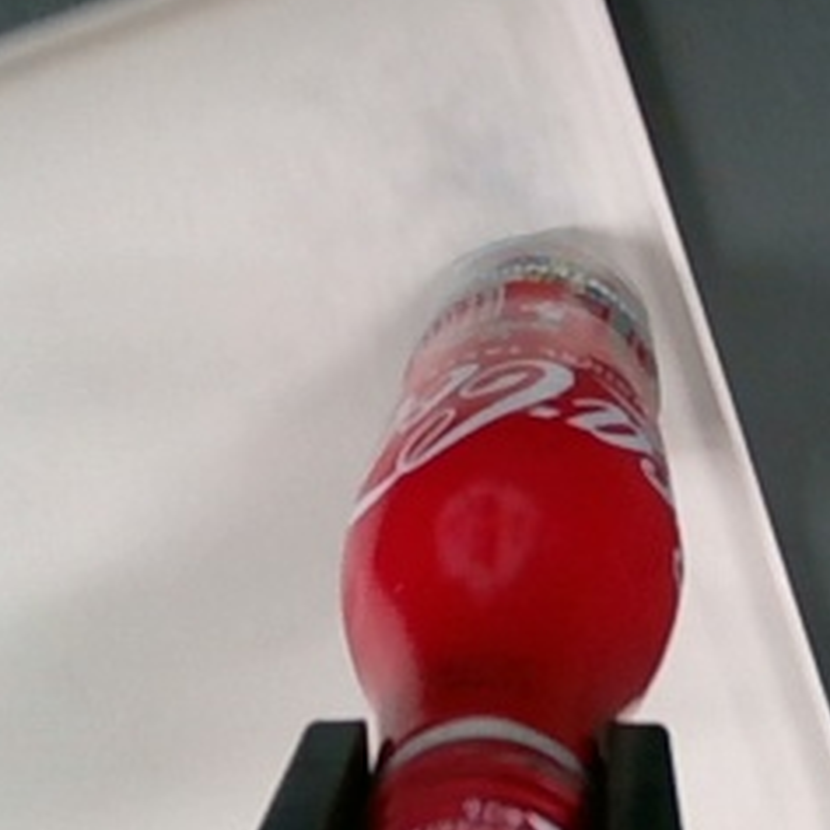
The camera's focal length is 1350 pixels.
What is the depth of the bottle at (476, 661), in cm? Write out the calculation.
True size ≈ 4.3 cm
Edge pixels: (351, 661), (663, 661)
Size in the image = 663 - 351 = 312 px
Depth = focal length × true size / size in the image = 1350 × 4.3 / 312 = 18.6 cm
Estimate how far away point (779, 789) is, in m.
0.334
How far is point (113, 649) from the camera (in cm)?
33.9
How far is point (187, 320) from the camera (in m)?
0.317
